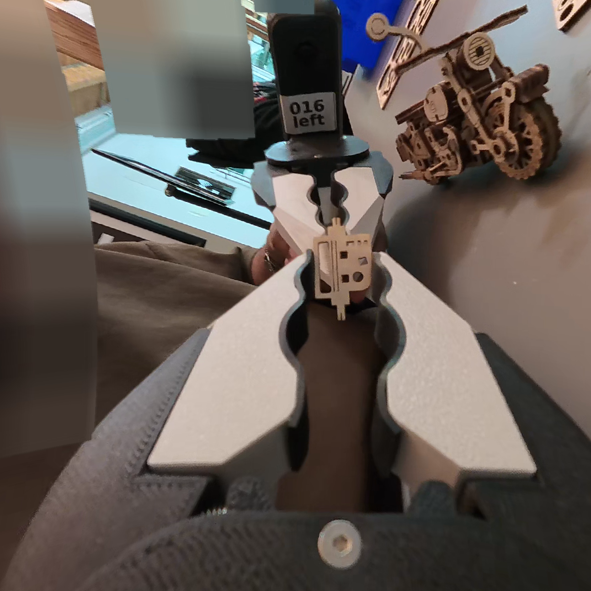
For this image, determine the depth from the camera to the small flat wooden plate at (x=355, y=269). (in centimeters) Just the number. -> 14.6
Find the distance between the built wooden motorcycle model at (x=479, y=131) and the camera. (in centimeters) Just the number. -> 14.6
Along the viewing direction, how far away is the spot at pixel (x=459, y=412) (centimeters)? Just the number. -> 6.9
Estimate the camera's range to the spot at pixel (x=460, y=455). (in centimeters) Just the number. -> 6.2
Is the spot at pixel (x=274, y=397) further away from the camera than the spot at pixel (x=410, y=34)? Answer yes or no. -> No.
